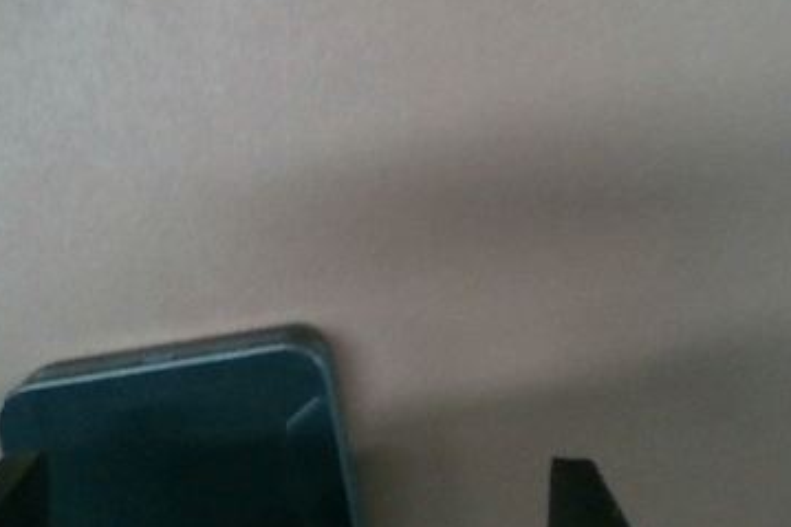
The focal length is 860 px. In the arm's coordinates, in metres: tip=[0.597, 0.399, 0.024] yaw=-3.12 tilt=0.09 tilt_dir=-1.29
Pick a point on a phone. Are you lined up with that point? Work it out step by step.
Phone: at (206, 508)
Where the gripper would land: (312, 448)
Offset right in the picture ~ -0.022 m
Offset up in the picture ~ -0.013 m
Picture right, in the arm's axes = (cos(yaw), sin(yaw)) = (cos(-3.12), sin(-3.12)) = (-1.000, -0.022)
Picture up, in the arm's axes = (-sin(yaw), cos(yaw)) = (0.022, -1.000)
Move = offset right * picture right + offset up * picture up = -0.022 * (-1.000, -0.022) + (-0.013) * (0.022, -1.000) = (0.022, 0.013) m
Goal = tip + move = (0.597, 0.399) + (0.022, 0.013) = (0.619, 0.412) m
Distance to move = sqrt(0.022**2 + 0.013**2) = 0.026 m
Lined up (within 0.02 m)? 0.026 >= 0.02, so no
